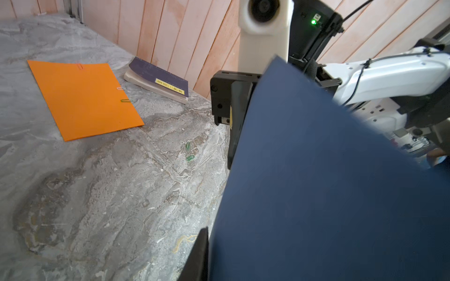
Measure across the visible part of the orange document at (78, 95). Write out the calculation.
True span ≈ 16.0 cm
Opposite edges: (50, 109), (115, 78)
Span in the image = √((115 − 50)² + (109 − 78)²) = 72 px
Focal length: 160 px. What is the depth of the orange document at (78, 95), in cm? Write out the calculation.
Depth = focal length × true span ÷ span in the image = 160 × 16.0 ÷ 72 = 35.6 cm
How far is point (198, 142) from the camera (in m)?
0.448
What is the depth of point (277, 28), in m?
0.123
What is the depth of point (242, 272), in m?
0.064
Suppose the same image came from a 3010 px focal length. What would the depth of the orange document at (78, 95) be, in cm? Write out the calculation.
Depth = focal length × true span ÷ span in the image = 3010 × 16.0 ÷ 72 = 668.9 cm
